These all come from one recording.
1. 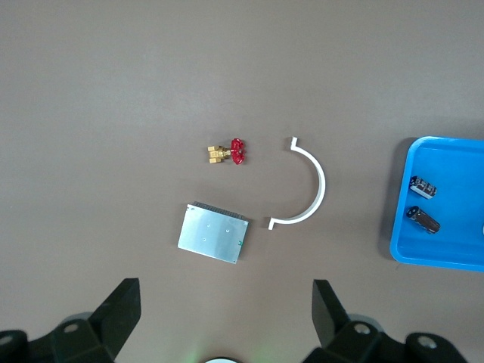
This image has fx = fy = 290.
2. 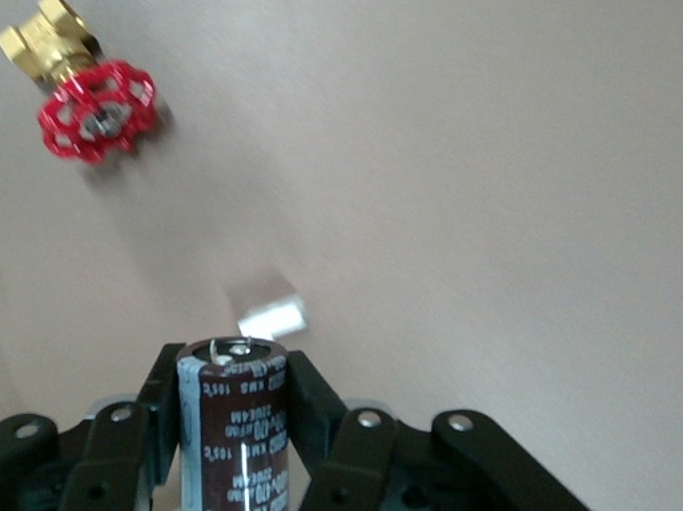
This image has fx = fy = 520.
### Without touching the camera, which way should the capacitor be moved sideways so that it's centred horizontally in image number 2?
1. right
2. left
1

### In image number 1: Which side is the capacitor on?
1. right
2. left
1

